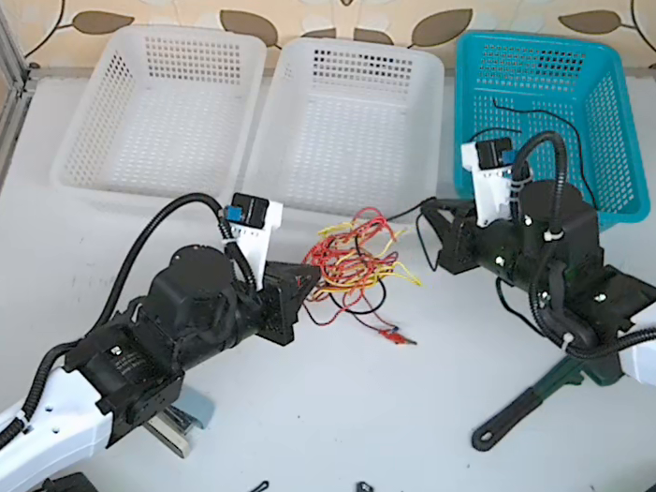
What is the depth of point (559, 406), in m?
0.857
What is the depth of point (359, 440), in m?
0.835
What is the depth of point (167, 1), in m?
1.140
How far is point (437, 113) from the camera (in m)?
1.030
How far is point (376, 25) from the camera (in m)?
1.179
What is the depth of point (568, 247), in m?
0.614
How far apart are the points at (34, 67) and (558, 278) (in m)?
1.006
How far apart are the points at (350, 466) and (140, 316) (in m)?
0.376
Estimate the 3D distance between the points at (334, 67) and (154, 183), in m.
0.347
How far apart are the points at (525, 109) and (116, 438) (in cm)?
86.1
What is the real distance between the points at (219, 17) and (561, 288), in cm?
74.4
